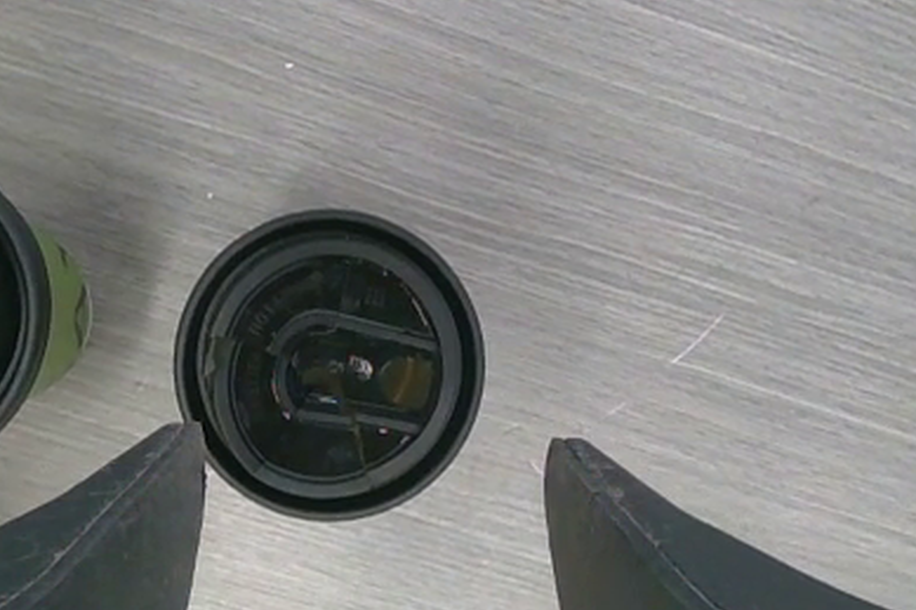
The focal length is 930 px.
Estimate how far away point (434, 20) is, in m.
0.35
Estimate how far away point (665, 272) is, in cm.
36.4
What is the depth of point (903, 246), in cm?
37.0
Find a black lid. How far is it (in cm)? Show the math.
Location: (328, 352)
Edge pixels: (177, 365), (481, 365)
Size in the image = 481 - 177 = 304 px
True size ≈ 8.7 cm
Distance from the camera = focal length · true size / size in the image = 930 · 8.7 / 304 = 26.6 cm
